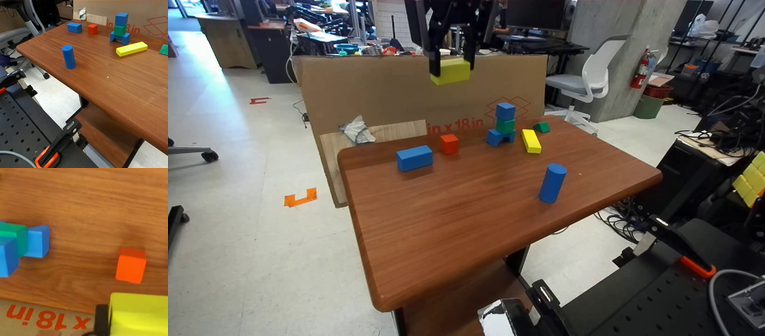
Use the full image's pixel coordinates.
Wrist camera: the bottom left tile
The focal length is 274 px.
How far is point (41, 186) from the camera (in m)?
0.30
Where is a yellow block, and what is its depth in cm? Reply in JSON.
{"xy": [163, 327], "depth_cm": 15.3}
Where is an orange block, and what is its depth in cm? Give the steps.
Location: (131, 265)
Endpoints: (128, 282), (134, 249)
Size in pixels = sqrt((134 - 128)^2 + (282 - 249)^2) = 34 px
Actual size ≈ 3.9 cm
Depth = focal length * actual size / size in pixels = 274 * 3.9 / 34 = 31.4 cm
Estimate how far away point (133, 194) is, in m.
0.30
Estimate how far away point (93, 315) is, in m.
0.37
